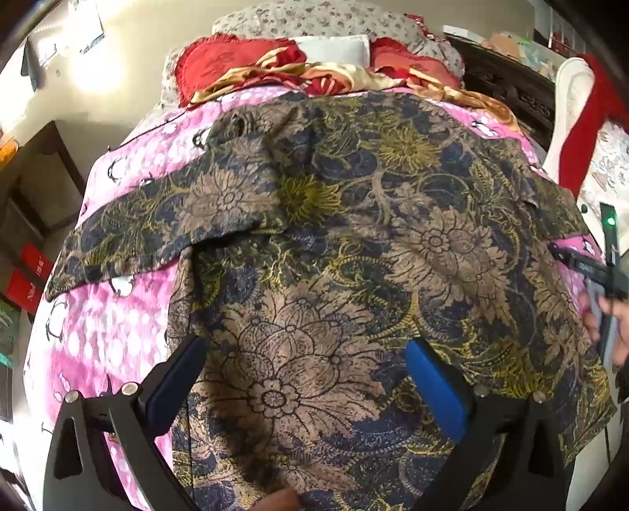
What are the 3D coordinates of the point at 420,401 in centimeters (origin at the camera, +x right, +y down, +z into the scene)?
(6.7, 7.6, 11.1)

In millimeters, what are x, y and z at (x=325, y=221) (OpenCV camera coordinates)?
(18, -38, 194)

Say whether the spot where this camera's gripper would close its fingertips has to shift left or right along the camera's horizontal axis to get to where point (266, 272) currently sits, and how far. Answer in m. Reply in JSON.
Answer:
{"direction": "left", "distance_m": 0.027}

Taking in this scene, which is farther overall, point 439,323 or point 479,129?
point 479,129

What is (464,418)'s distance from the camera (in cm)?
5.1

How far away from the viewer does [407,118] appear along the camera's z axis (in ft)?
0.812

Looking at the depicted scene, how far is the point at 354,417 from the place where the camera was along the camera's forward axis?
0.113 m

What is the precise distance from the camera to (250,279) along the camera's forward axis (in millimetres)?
168

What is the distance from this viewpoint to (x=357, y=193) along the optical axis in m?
0.209

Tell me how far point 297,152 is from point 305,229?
0.102 metres

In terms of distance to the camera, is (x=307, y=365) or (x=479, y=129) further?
(x=479, y=129)

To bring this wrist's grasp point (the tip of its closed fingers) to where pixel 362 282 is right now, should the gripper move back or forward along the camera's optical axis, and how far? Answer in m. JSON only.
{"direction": "forward", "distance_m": 0.029}

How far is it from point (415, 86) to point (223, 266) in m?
0.523

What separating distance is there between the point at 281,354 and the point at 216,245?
10.1 cm

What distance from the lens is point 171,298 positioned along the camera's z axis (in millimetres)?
155

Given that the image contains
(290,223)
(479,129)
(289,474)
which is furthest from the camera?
(479,129)

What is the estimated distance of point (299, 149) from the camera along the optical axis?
236mm

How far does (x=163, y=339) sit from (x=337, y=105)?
1.073ft

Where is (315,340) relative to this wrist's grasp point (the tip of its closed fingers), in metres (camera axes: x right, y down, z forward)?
(0.007, 0.009, 0.012)

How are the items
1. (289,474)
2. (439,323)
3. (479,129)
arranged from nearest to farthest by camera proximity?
(289,474) → (439,323) → (479,129)

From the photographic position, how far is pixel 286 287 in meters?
0.163

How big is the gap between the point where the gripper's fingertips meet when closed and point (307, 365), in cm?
2.3

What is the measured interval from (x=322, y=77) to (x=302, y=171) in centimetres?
25.8

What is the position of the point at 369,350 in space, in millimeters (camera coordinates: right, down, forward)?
(39, 49, 135)

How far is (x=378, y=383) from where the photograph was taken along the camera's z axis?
12.2cm

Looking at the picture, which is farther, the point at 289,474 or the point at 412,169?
the point at 412,169

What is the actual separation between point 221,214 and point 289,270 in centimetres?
7.6
